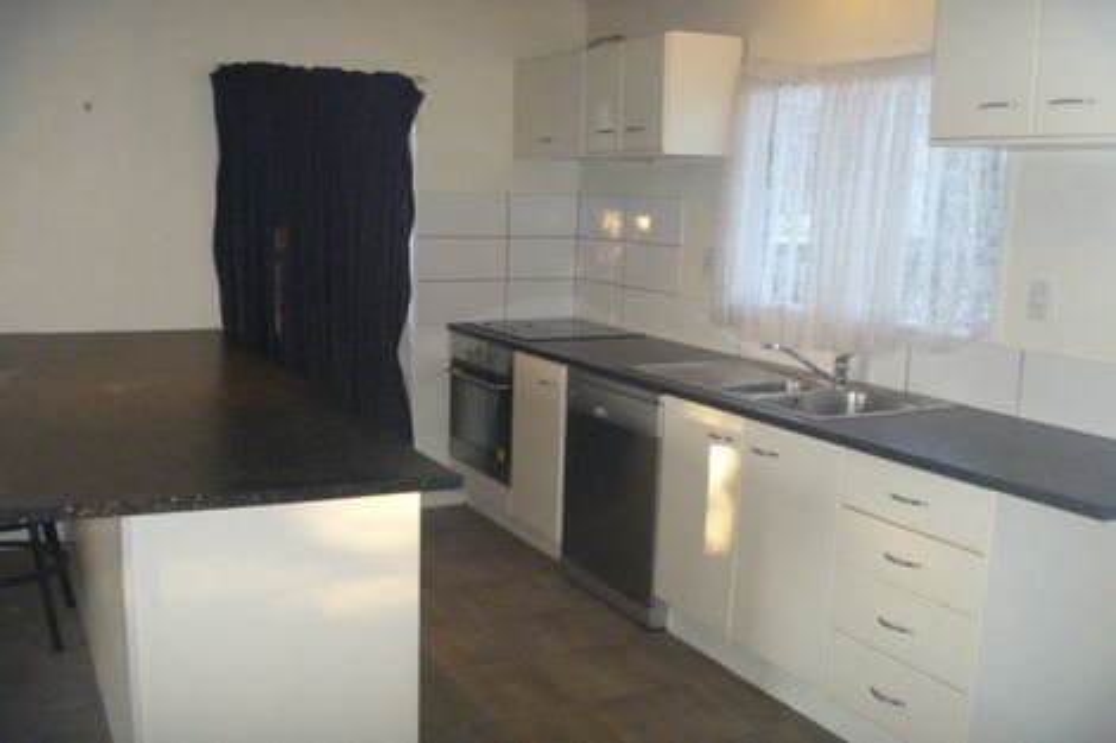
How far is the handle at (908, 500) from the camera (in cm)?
256.2
